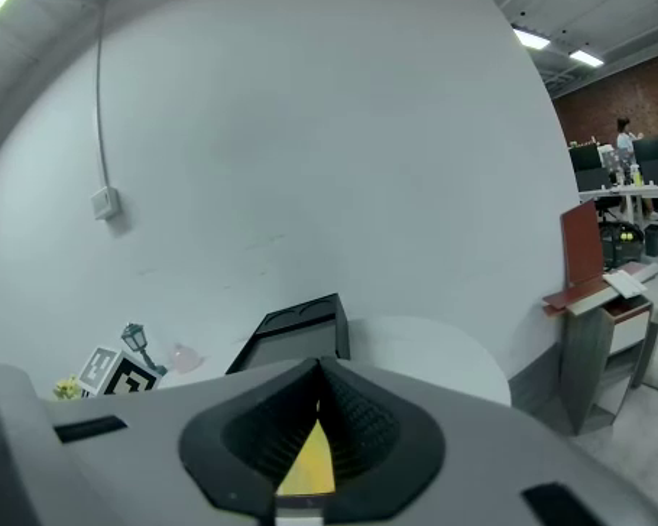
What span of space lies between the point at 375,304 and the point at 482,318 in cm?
45.8

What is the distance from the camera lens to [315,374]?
10.1cm

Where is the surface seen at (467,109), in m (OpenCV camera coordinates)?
(0.519, -0.566, 0.622)

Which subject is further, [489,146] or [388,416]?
[489,146]

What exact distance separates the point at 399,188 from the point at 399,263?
9.18 inches

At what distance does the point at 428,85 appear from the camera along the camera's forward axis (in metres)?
0.596

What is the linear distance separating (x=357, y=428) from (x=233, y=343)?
668 mm

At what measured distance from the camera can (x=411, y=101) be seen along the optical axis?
23.55 inches

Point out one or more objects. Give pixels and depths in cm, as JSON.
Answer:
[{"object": "box", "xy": [295, 324], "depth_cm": 46.3}]

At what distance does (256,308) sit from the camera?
0.629 meters

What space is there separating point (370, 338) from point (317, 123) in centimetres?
60.4

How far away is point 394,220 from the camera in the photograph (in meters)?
0.642

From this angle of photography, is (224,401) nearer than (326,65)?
Yes

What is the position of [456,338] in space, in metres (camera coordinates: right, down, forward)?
(0.222, 0.134, 0.342)

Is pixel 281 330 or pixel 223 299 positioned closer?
pixel 281 330

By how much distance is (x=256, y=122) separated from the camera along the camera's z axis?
0.556 m

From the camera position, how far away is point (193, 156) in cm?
54.8

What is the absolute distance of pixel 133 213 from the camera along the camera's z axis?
547mm
